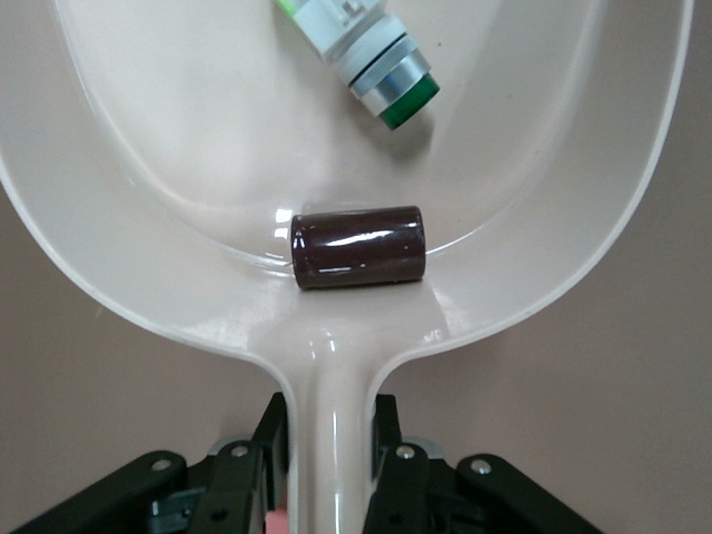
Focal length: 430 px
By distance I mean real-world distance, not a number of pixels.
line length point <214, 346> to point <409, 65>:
11.9 centimeters
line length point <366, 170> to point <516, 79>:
6.6 centimeters
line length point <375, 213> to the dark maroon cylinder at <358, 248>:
1.5 centimeters
